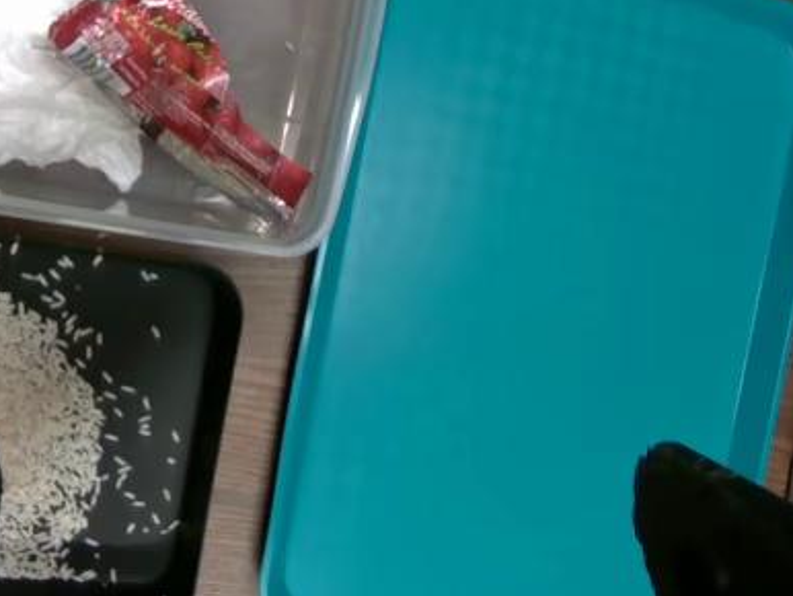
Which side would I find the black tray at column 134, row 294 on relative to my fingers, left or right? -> Left.
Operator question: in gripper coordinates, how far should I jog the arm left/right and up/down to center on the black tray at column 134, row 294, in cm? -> 9.3 centimetres left, 10.4 centimetres down.
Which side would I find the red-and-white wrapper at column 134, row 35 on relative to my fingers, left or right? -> Left.
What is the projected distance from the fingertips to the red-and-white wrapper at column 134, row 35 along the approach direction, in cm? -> 23.0 centimetres.
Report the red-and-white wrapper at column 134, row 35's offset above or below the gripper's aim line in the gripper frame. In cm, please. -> 2.1 centimetres up.
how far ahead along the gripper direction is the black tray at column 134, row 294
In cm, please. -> 21.8 centimetres.
